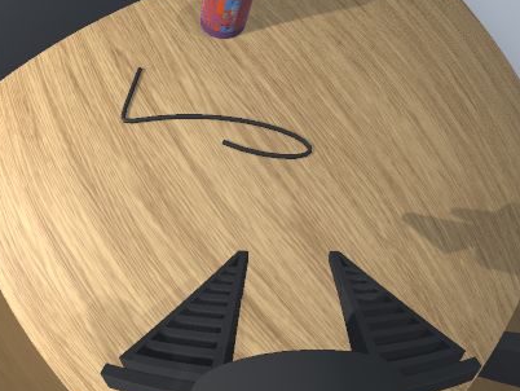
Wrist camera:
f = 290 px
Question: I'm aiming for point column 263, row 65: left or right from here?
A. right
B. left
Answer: B. left

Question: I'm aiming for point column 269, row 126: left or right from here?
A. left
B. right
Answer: A. left

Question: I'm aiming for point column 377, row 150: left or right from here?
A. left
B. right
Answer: B. right

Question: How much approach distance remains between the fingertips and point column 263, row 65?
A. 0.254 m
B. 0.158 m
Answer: A. 0.254 m

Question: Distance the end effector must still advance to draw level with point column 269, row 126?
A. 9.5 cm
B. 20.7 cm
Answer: B. 20.7 cm

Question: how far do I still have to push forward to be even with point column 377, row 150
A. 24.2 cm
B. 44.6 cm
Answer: A. 24.2 cm

